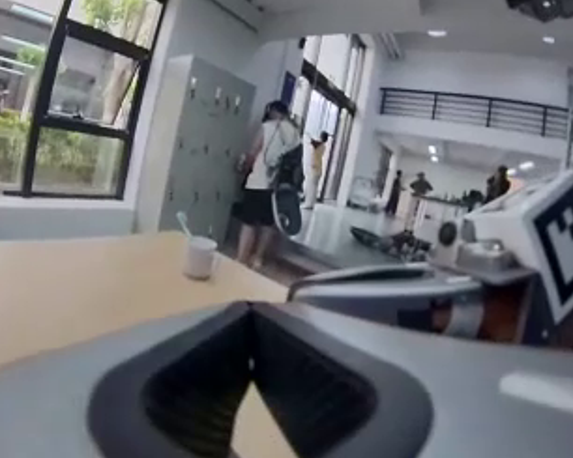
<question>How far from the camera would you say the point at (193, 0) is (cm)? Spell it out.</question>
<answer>one hundred ninety-eight centimetres</answer>
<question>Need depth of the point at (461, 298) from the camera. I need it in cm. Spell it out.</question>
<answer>sixteen centimetres</answer>
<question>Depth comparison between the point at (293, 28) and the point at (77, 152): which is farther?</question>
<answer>the point at (293, 28)</answer>
